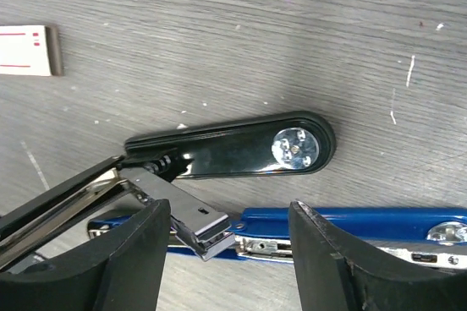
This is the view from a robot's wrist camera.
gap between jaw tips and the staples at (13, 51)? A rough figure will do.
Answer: Estimated at 250 millimeters.
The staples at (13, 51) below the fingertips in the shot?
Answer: No.
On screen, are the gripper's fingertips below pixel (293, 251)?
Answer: No.
